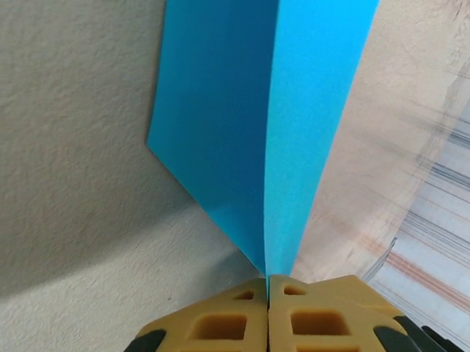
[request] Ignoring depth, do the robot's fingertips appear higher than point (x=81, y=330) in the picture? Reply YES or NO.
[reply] YES
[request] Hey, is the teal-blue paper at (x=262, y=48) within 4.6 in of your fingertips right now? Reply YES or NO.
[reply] YES
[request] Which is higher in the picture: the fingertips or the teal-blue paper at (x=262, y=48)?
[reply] the teal-blue paper at (x=262, y=48)
